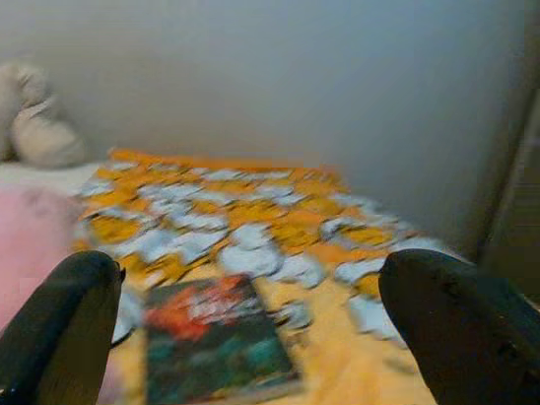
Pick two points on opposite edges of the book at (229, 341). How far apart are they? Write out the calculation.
True size ~ 13.1 cm
Edge pixels: (147, 356), (277, 333)
Size in pixels = sqrt((277 - 147)**2 + (356 - 333)**2) = 132 px
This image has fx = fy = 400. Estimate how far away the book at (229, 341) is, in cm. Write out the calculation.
Distance from the camera = focal length * true size / size in pixels = 400 * 13.1 / 132 = 39.7 cm
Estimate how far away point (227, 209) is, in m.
0.918
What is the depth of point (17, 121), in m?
1.159
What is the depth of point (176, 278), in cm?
58.4
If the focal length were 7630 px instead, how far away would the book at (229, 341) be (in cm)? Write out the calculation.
Distance from the camera = focal length * true size / size in pixels = 7630 * 13.1 / 132 = 757.2 cm
